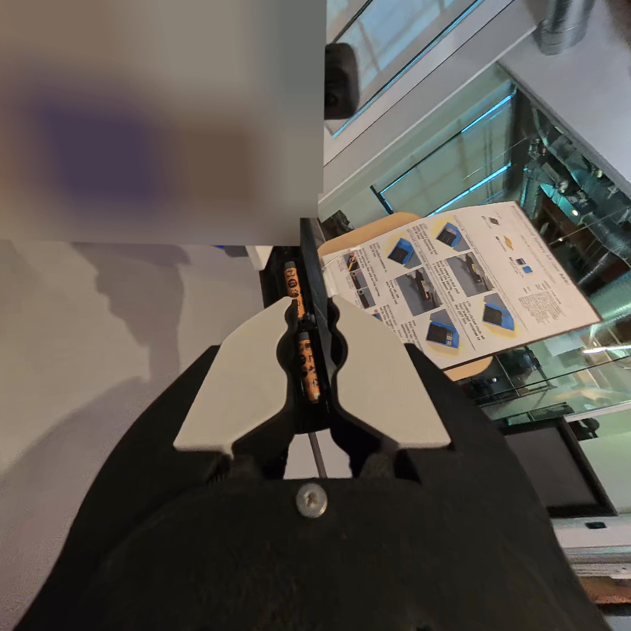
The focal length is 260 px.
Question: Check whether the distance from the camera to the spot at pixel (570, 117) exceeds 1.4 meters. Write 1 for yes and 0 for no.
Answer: 1

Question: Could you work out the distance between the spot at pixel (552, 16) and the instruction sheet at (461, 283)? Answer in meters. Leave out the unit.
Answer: 3.28

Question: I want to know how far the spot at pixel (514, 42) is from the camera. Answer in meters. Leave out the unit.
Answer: 2.41

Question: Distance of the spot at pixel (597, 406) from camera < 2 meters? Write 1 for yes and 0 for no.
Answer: 0

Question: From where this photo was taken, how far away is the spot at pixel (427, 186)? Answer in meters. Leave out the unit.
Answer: 4.58

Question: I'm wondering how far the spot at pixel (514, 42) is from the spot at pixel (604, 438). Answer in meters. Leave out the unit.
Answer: 4.13

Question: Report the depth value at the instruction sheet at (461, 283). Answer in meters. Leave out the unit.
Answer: 0.48

